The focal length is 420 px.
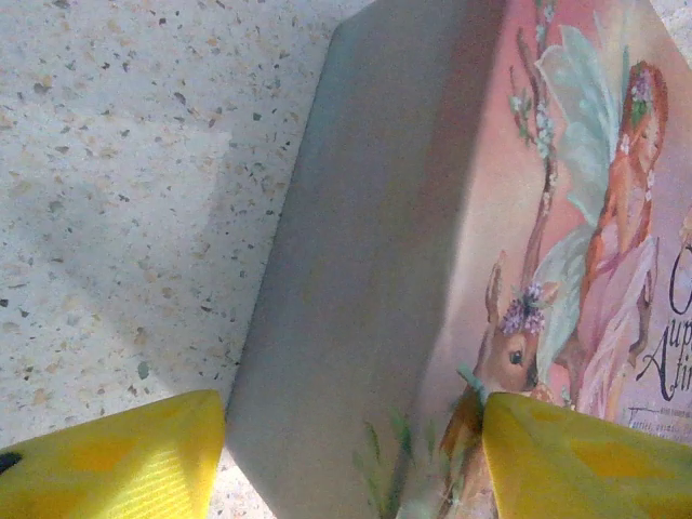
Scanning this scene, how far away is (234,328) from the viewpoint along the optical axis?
0.148 m

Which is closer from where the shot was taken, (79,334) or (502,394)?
(502,394)

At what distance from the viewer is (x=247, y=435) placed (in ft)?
0.430

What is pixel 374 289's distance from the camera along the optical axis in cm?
9.8

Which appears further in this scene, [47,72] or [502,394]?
[47,72]

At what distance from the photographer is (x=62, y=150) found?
0.115 meters

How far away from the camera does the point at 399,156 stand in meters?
0.103

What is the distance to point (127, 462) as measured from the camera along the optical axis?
2.45 inches

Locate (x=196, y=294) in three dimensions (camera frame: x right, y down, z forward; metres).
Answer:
(-0.050, 0.012, 0.139)

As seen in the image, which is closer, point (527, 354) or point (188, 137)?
point (527, 354)

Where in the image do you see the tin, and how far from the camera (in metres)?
(368, 249), 0.104 metres

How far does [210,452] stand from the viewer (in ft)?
0.284

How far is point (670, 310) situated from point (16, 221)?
21.4 centimetres

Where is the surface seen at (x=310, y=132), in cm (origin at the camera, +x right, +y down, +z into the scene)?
(-1.3, -4.5, 15.0)

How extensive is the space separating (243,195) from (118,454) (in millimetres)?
94

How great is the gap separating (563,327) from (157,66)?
138 millimetres

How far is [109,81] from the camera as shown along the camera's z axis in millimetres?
120

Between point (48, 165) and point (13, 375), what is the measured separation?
5.8 cm
